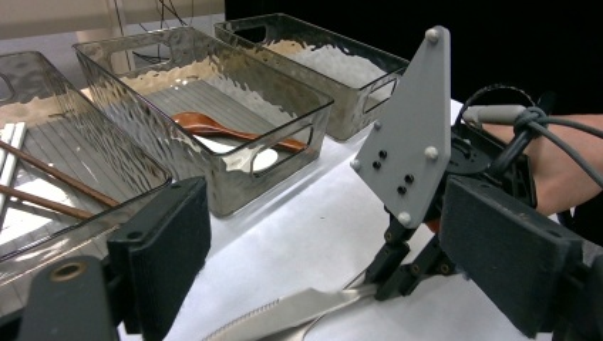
extra camera distance the spot at <561, 154> compared to the spot at <169, 250>:
4.3 inches
extra camera distance the spot at <22, 112> compared to the serrated blade seen at <285, 313>:
4.6 inches
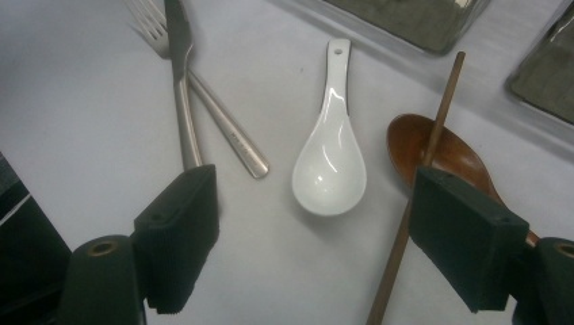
extra camera distance the spot at <355, 103> compared to the spot at <110, 260>:
5.5 inches
extra camera distance the spot at <532, 149> compared to the spot at <530, 276>:
4.4 inches
